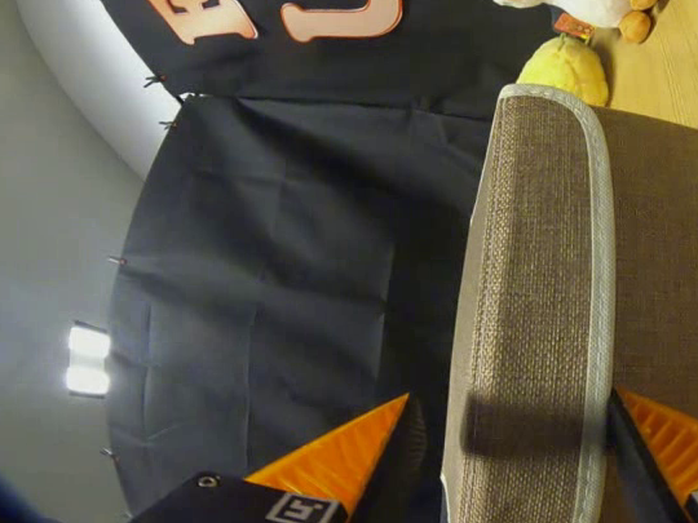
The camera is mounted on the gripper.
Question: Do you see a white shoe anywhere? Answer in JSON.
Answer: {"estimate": false}

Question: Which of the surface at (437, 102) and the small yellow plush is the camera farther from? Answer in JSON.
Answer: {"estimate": "surface at (437, 102)"}

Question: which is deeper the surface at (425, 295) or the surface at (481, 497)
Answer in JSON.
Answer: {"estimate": "surface at (425, 295)"}

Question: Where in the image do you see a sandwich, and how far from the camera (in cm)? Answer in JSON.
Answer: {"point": null, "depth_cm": null}

